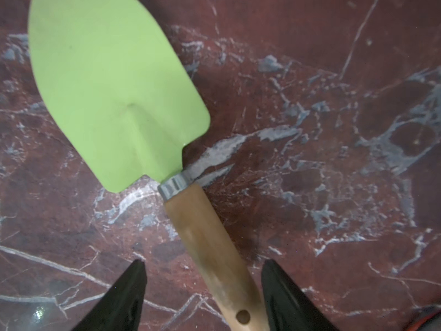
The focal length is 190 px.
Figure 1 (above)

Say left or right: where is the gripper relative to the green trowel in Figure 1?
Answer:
right
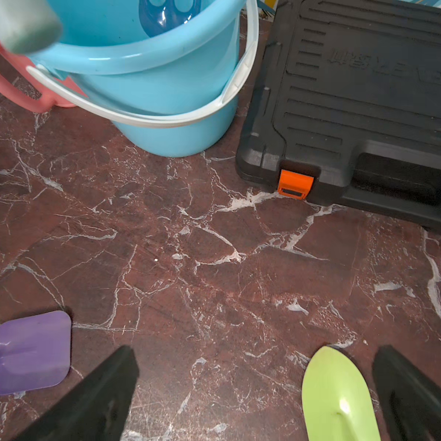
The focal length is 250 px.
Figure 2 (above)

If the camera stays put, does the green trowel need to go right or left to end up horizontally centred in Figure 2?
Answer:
left
